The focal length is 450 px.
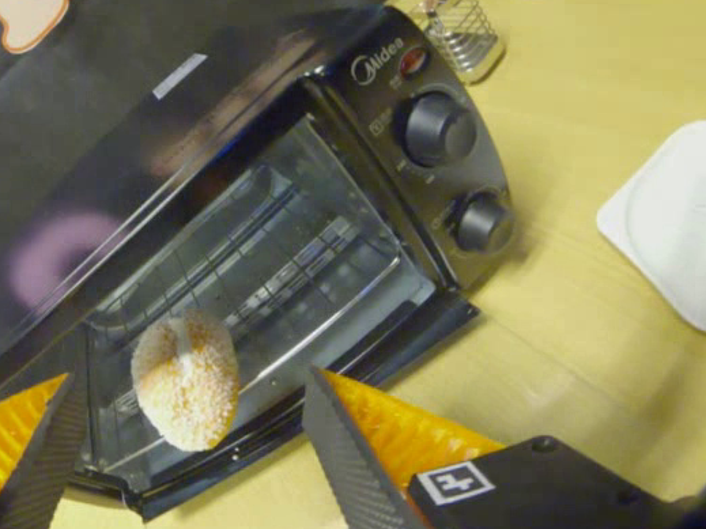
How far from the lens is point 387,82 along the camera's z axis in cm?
16.2

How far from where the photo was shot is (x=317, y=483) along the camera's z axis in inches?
9.61

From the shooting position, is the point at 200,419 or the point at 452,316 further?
the point at 452,316

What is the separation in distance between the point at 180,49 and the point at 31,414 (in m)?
0.586

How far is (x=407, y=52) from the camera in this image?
160 mm

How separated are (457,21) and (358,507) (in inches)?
18.59

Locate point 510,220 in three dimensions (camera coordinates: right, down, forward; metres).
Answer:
(0.086, -0.023, 0.229)

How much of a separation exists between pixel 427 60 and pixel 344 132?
52mm

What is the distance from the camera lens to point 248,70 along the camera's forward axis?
0.617 ft

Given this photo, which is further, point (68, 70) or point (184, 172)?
point (68, 70)

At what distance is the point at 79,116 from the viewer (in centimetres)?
48.7

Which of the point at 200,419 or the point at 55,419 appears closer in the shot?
the point at 55,419

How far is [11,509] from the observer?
59 mm

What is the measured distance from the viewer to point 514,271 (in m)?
0.290

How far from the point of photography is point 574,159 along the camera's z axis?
0.320m

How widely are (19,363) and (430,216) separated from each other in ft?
0.650

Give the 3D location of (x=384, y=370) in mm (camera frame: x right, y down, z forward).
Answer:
(21, 68, 249)
